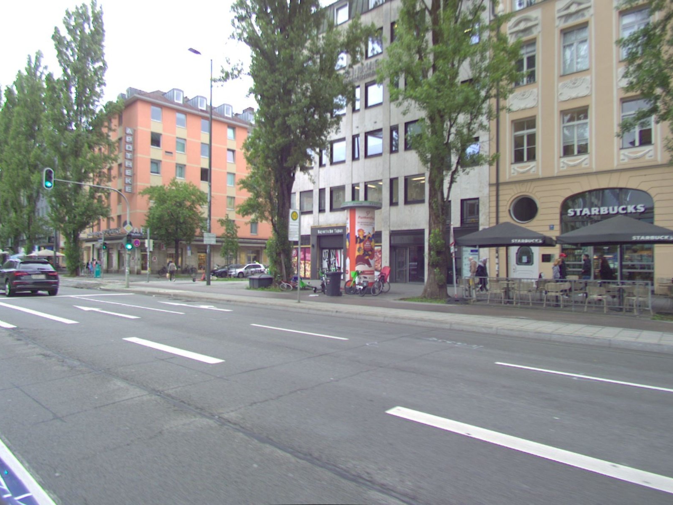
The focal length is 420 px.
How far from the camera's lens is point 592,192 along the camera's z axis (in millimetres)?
20438

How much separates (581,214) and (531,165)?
11.1ft

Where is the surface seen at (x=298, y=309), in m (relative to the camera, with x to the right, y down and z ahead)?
(-1.23, 1.81, 13.59)

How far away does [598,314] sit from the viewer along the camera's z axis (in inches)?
468

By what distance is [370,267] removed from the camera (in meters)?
19.5

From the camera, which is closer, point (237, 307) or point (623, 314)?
point (623, 314)

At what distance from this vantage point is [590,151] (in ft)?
78.1

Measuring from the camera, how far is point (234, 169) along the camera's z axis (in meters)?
52.7

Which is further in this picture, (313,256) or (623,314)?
(313,256)

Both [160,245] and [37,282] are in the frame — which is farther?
[160,245]

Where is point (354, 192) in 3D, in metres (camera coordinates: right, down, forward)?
(1.23, -4.06, 29.20)

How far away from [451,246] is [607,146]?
402 inches

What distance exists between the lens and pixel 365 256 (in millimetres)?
19330

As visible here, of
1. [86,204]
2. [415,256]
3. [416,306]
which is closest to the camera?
[416,306]

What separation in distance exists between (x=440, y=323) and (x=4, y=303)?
1535 cm

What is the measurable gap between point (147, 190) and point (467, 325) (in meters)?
36.6

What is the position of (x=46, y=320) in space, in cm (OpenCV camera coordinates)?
(-722, 165, 1019)

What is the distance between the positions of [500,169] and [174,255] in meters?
37.6

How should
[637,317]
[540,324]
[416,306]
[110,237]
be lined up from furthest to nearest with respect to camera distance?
[110,237] > [416,306] > [637,317] > [540,324]

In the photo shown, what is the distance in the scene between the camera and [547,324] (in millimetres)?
9964

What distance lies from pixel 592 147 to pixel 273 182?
15.5 m

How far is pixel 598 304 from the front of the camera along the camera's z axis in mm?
14580

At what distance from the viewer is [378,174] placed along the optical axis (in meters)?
27.7
